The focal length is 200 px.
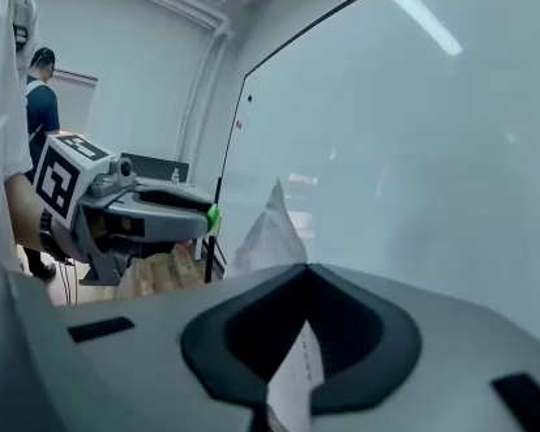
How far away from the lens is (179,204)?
0.24 m

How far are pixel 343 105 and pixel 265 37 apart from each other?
2042mm

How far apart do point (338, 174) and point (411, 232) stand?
0.522 ft

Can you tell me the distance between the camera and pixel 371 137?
257 millimetres

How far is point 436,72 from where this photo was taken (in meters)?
0.15

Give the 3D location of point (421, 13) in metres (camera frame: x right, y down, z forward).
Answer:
(0.216, -0.288, 0.136)

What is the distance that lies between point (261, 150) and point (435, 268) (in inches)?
21.68

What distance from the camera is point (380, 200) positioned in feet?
0.83

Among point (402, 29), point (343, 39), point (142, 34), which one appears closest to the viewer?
point (402, 29)

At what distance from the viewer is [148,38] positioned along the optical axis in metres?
1.57

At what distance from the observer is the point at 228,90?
85.16 inches

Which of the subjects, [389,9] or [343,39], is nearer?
[389,9]

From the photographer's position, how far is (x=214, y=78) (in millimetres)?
2053

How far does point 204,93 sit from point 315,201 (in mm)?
2443

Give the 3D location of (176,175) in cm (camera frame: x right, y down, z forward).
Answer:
(-97.9, -38.6, 197.9)

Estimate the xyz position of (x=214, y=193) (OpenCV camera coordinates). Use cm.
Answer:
(-61.9, -23.3, 219.5)

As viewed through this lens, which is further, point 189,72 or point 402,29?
point 189,72

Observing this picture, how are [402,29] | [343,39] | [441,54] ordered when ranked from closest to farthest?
[441,54] → [402,29] → [343,39]

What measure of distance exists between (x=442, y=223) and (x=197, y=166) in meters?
2.60

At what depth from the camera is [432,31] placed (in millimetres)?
135

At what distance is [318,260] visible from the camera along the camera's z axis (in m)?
0.38

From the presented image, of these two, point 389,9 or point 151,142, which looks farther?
point 151,142

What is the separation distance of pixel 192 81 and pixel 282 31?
50.53 inches
